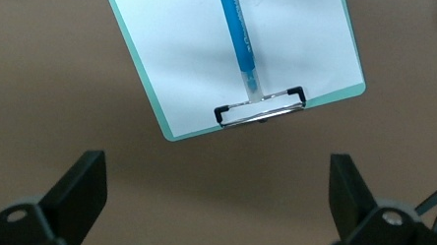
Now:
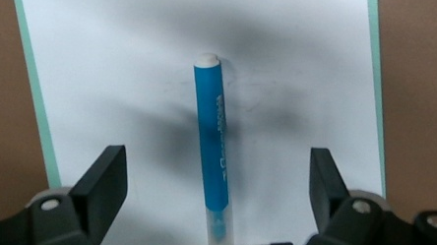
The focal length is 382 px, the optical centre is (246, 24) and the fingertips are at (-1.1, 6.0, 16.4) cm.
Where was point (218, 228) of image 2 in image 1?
[252, 82]
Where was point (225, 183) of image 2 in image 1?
[251, 53]
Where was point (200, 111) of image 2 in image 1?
[225, 9]
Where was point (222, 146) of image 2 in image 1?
[244, 29]
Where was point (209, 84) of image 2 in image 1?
out of view
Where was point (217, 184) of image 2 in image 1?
[245, 54]
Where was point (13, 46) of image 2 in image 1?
out of view
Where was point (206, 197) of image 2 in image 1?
[239, 64]
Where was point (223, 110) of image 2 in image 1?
[240, 7]
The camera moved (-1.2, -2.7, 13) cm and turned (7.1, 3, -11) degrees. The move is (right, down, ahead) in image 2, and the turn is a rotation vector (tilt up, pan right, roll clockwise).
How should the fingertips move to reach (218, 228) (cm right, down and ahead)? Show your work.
Same point in image 1: (252, 82)
Lens distortion: small
With the camera's turn undone = (252, 82) rotated by (-7.1, -3, 11) degrees = (216, 130)
Shift in y = 130 - 228 = -98 px
Pixels from centre = 130 - 24 = 106 px
Depth = (focal length * move down - pixels from centre * move ahead) / shift = (382 * (-2.7) - 106 * 13) / (-98) = (-1031.4 - 1378) / (-98) = -2409.4 / (-98) = 24.6 cm
Right of the camera: about -1.8 cm
Down from the camera: about 13.3 cm
From the fingertips = (right, down, depth) - fingertips = (-1.8, 13.3, 24.6) - (-1.1, 6.0, 16.4) = (-0.7, 7.3, 8.2) cm
Between the fingers? no
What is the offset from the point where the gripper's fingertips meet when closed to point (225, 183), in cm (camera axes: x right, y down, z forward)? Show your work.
Same point in image 1: (251, 53)
Lens distortion: small
With the camera's turn undone = (251, 53) rotated by (-7.1, -3, 11) degrees = (221, 100)
Shift in y = 100 - 183 = -83 px
Pixels from centre = 100 - 24 = 76 px
Depth = (focal length * move down - pixels from centre * move ahead) / shift = (382 * (-2.7) - 76 * 13) / (-83) = (-1031.4 - 988) / (-83) = -2019.4 / (-83) = 24.3 cm
Right of the camera = (x - centre x) * depth / focal length = (225 - 246) * 24.3 / 382 = -1.3 cm
Down from the camera = (y - centre y) * depth / focal length = (183 - 24) * 24.3 / 382 = 10.1 cm
From the fingertips = (right, down, depth) - fingertips = (-1.3, 10.1, 24.3) - (-1.1, 6.0, 16.4) = (-0.2, 4.1, 7.9) cm
Between the fingers? no
